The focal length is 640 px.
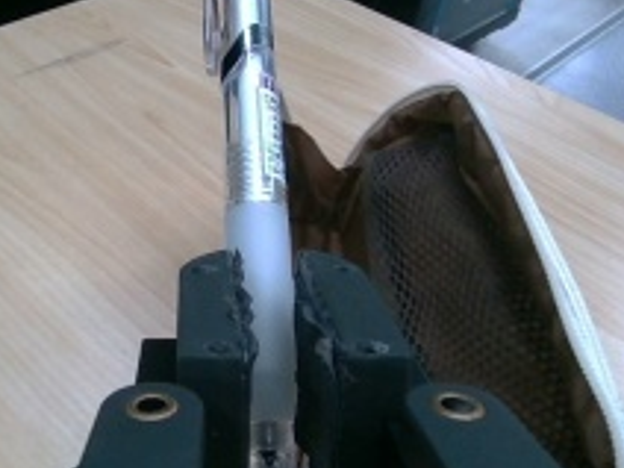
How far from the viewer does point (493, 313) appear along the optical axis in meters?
0.223

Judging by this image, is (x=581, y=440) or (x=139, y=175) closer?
(x=581, y=440)

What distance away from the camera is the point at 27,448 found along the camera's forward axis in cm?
23.3

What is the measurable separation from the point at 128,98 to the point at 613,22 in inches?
89.64

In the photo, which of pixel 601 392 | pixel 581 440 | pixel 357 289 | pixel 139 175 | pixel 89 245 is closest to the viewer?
pixel 357 289

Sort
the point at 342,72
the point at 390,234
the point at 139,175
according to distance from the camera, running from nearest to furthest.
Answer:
the point at 390,234, the point at 139,175, the point at 342,72

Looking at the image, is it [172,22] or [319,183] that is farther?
[172,22]

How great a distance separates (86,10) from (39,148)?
188 mm

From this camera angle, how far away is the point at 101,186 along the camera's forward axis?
350 mm

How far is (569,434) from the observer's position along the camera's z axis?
7.36 inches

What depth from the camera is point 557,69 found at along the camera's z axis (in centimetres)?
201.4

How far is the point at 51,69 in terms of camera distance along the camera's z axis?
17.05 inches

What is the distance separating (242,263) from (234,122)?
1.17 inches

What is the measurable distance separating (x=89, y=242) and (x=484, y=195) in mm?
190

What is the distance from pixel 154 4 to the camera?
525 millimetres

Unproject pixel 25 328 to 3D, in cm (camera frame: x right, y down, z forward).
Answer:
(-13.0, 4.3, 27.2)

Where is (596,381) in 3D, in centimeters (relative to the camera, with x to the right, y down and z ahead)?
(6.8, 3.6, 16.6)

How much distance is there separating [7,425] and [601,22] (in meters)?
2.449

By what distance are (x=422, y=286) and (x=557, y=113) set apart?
0.285 metres

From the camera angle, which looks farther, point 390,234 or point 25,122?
point 25,122

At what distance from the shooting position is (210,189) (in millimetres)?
362

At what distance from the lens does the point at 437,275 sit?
244 millimetres

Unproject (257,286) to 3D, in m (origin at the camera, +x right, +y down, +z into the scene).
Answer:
(-0.008, 0.008, 0.095)
